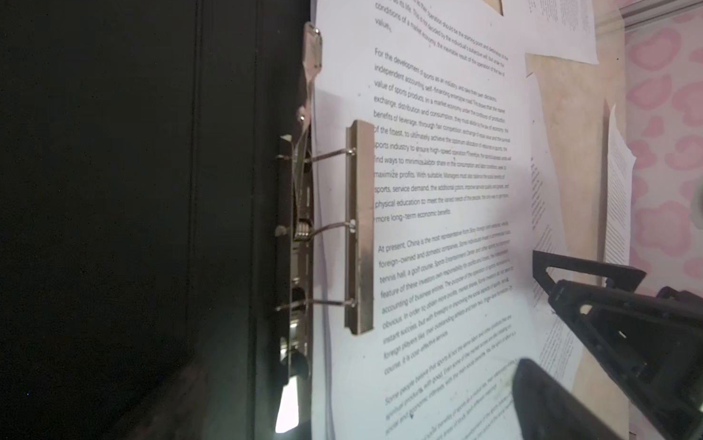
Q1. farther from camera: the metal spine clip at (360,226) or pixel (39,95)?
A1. The metal spine clip at (360,226).

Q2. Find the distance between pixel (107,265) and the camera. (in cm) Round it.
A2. 8 cm.

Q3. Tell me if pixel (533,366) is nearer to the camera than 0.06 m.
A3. No.

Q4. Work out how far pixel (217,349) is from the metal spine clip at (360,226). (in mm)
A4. 59 mm.

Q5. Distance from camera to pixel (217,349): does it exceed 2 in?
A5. Yes.

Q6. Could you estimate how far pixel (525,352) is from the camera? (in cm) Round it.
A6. 26 cm.

